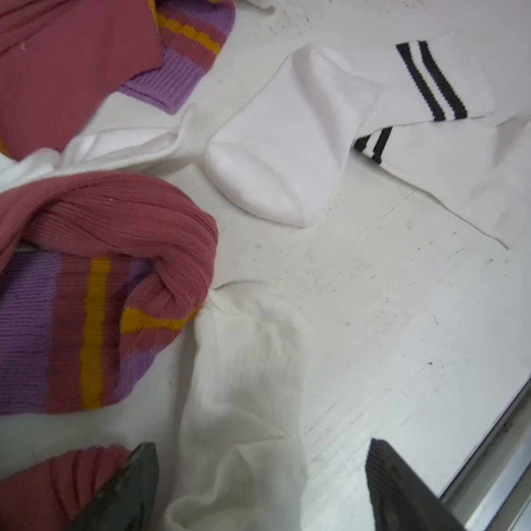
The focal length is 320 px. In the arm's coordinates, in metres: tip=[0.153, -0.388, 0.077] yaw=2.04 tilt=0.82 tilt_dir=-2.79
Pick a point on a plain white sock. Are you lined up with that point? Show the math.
Plain white sock: at (247, 392)
Spot straight below the gripper: (251, 439)
Offset right in the picture ≈ -0.001 m
Offset up in the picture ≈ 0.018 m
Picture right, in the arm's axes = (cos(yaw), sin(yaw)) = (cos(2.04), sin(2.04)) = (-0.452, 0.892)
Picture up, in the arm's axes = (-sin(yaw), cos(yaw)) = (-0.892, -0.452)
Move = offset right × picture right + offset up × picture up = -0.001 × (-0.452, 0.892) + 0.018 × (-0.892, -0.452) = (-0.016, -0.009) m
New position = tip + move = (0.153, -0.388) + (-0.016, -0.009) = (0.137, -0.397) m
Length of the move = √((-0.016)² + (-0.009)²) = 0.018 m
Lined up (within 0.02 m)? 0.018 < 0.02, so yes
